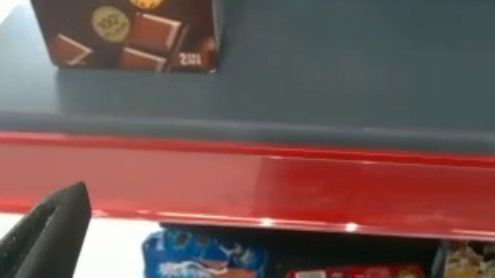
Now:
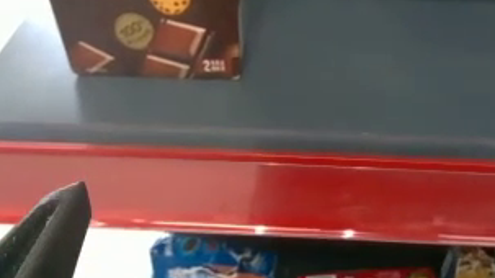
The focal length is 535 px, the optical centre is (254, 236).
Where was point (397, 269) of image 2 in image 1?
[387, 265]
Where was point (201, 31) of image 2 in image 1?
[176, 25]
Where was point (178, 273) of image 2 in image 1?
[169, 268]
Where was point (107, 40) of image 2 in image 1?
[85, 32]
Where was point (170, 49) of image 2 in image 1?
[147, 43]
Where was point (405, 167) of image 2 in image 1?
[374, 160]
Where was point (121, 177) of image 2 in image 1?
[96, 167]
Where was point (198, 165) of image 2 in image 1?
[171, 156]
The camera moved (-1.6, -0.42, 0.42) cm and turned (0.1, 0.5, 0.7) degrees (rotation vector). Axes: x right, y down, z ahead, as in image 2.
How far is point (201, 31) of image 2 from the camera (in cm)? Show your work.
Match in image 1: (176, 25)
Lens distortion: small
With the camera's turn undone = (176, 25) rotated by (-0.1, -0.5, -0.7) degrees = (169, 27)
Parallax in x = 169 − 201 = -32 px
Pixels from centre = 169 − 254 = -85 px
Depth = (focal length × move right − pixels from centre × move ahead) / parallax = (535 × (-1.6) − (-85) × 0.42) / (-32) = (-856 − (-35.7)) / (-32) = -820.3 / (-32) = 25.6 cm
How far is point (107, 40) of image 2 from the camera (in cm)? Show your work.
Match in image 1: (85, 32)
Lens distortion: small
With the camera's turn undone = (85, 32) rotated by (-0.1, -0.5, -0.7) degrees = (77, 35)
Parallax in x = 77 − 107 = -30 px
Pixels from centre = 77 − 254 = -177 px
Depth = (focal length × move right − pixels from centre × move ahead) / parallax = (535 × (-1.6) − (-177) × 0.42) / (-30) = (-856 − (-74.34)) / (-30) = -781.66 / (-30) = 26.1 cm
